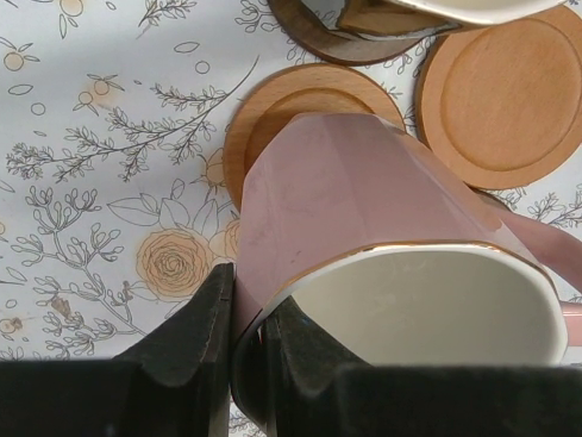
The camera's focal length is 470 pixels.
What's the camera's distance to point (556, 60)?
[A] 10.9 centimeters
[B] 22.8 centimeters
[B]
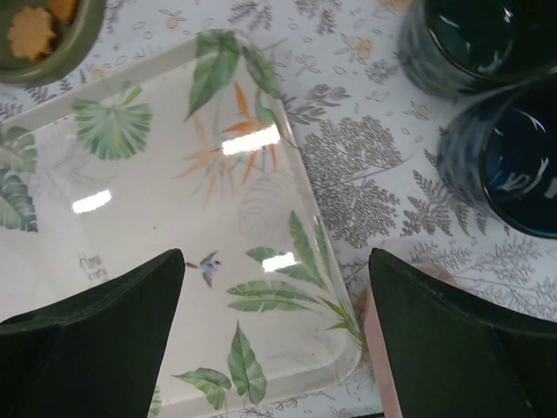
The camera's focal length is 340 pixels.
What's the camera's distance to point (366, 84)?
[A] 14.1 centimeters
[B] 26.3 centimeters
[B]
